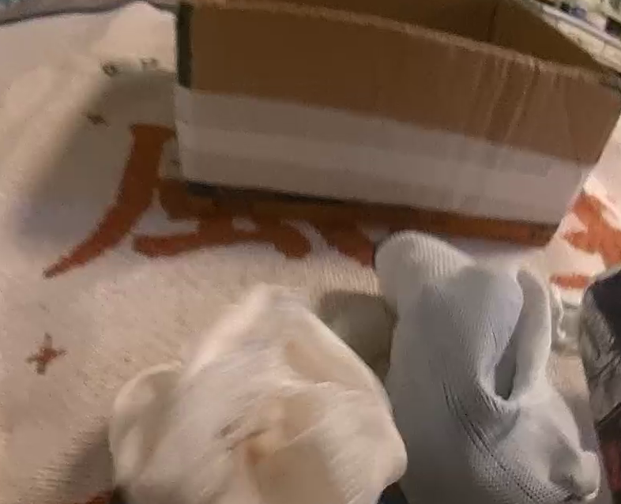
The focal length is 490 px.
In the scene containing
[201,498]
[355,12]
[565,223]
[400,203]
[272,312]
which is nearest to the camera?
[201,498]

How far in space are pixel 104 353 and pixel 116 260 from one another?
0.05 meters

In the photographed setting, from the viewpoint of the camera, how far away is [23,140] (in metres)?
0.26

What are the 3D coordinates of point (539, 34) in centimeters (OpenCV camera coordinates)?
(15.7, -15.5, 28.5)

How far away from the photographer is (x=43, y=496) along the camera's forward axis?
13.3 cm

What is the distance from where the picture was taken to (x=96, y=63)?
1.099 ft

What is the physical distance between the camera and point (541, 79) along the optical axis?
0.634ft

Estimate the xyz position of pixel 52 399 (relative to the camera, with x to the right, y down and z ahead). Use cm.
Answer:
(-9.8, 5.3, 16.0)

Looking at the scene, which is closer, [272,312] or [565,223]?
[272,312]

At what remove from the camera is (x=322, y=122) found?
0.677 ft

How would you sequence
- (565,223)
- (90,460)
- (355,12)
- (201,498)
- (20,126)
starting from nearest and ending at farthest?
(201,498) → (90,460) → (20,126) → (565,223) → (355,12)

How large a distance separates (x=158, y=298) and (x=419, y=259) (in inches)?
4.31

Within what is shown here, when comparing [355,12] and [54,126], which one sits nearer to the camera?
[54,126]

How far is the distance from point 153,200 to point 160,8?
301 mm

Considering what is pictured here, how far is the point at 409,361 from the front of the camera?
12.7cm

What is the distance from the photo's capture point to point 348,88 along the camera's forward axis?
0.20 meters

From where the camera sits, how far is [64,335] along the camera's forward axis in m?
0.18

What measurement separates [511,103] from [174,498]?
0.20m

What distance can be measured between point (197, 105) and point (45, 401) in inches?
5.36

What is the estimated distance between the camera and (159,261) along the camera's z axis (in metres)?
0.22

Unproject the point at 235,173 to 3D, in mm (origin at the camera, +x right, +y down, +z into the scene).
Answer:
(-34, -37, 224)

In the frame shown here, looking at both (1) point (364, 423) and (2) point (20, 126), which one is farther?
(2) point (20, 126)

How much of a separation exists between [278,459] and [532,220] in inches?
8.96
